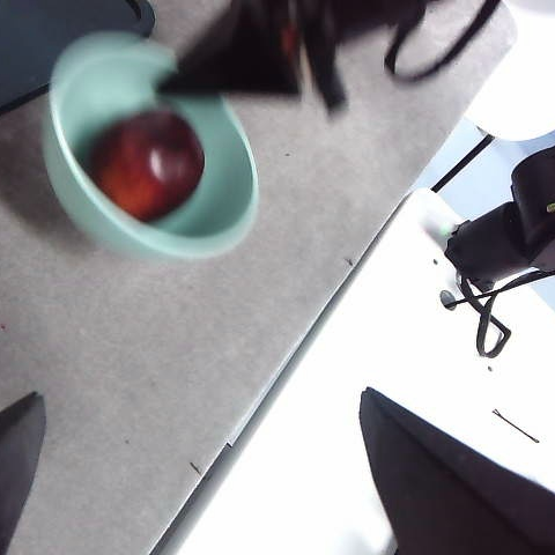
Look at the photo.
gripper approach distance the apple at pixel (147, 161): 18.8 centimetres
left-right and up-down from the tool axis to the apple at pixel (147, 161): 3.2 centimetres left; 3.0 centimetres up
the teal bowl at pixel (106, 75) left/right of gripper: left
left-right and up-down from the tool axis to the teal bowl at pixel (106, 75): 5.6 centimetres left; 7.4 centimetres up
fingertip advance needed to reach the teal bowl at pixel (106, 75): 21.4 centimetres
